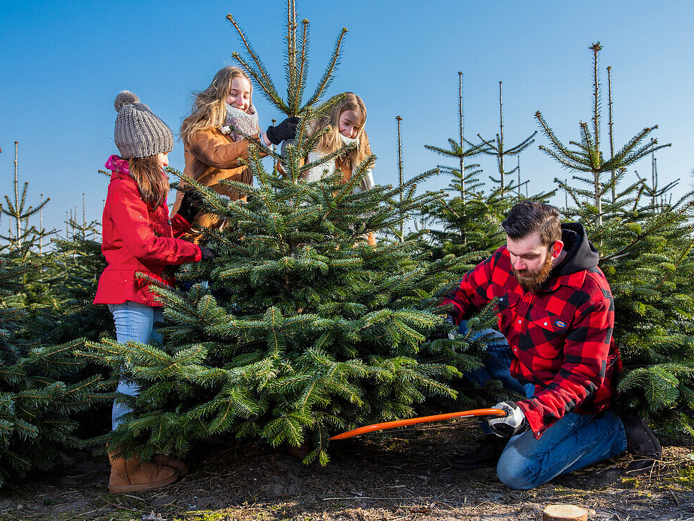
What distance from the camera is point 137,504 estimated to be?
8.96 ft

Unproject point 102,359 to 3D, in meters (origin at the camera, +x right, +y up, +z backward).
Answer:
(-1.32, -0.53, -2.67)

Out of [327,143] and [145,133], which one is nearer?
[145,133]

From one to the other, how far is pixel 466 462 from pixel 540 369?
2.60 ft

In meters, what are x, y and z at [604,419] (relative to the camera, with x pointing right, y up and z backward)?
(1.63, -1.01, -3.13)

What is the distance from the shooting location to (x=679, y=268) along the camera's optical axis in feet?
11.6

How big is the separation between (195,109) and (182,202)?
2.54 feet

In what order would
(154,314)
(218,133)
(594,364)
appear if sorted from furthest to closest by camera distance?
1. (218,133)
2. (154,314)
3. (594,364)

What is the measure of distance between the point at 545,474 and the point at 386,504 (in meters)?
0.96

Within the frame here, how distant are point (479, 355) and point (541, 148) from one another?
6.95ft

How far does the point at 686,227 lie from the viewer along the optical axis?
12.7ft

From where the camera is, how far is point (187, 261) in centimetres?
324

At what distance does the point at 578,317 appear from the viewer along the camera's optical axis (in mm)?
2751

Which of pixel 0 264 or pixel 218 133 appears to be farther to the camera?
pixel 218 133

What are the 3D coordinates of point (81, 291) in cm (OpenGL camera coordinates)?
(-214, -25, -399)

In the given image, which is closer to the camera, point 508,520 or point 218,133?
point 508,520

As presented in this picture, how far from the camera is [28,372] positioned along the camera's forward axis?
10.0 feet

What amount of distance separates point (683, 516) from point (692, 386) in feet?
3.56

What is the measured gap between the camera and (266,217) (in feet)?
9.51

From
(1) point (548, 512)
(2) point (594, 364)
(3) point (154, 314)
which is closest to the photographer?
(1) point (548, 512)

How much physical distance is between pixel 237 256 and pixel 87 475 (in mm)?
1789

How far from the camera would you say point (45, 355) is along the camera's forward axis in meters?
2.98

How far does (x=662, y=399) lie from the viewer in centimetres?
274
